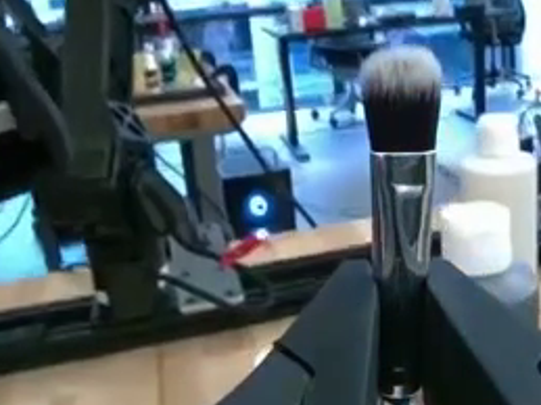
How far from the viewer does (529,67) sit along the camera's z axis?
4700 millimetres

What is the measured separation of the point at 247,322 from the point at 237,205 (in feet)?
5.507

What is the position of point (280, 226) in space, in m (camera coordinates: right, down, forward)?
(0.041, 0.078, 2.276)

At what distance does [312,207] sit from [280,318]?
2.667 meters

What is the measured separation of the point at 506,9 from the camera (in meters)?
4.446

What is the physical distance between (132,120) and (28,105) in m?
0.271

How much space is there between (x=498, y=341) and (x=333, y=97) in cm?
446.6

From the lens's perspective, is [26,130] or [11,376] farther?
[11,376]

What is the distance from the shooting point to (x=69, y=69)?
1.592ft

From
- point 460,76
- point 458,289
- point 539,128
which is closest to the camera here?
point 458,289

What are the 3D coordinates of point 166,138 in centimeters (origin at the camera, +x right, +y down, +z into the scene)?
(-22.1, -14.0, 150.5)

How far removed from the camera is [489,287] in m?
0.253

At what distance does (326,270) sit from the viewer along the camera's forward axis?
581 millimetres

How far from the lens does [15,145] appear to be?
0.836ft

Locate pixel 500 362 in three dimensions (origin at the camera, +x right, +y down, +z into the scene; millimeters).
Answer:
(24, 17, 70)

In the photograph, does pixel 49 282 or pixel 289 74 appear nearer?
pixel 49 282

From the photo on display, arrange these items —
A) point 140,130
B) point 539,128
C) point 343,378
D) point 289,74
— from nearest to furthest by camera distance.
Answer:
point 343,378 < point 140,130 < point 539,128 < point 289,74

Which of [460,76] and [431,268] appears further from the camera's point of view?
[460,76]

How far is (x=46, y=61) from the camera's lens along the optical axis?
49.5cm

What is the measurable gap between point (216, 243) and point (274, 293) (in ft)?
0.353

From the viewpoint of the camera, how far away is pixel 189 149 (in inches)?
63.16

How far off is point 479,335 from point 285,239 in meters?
0.605

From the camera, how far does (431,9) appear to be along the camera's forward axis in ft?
14.419
